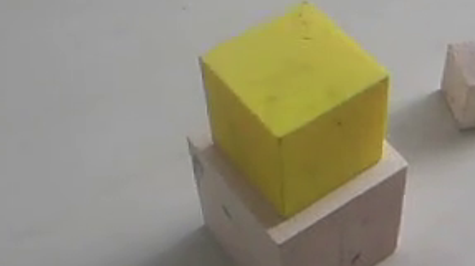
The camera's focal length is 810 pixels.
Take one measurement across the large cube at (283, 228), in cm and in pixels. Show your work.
Real size ~ 10.4 cm
Opposite edges: (209, 226), (398, 233)
Size in the image = sqrt((398 - 209)**2 + (233 - 226)**2) = 189 px
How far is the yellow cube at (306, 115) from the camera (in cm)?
36.6
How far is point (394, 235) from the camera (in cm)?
44.4
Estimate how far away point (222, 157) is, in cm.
39.3
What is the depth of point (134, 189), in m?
0.481
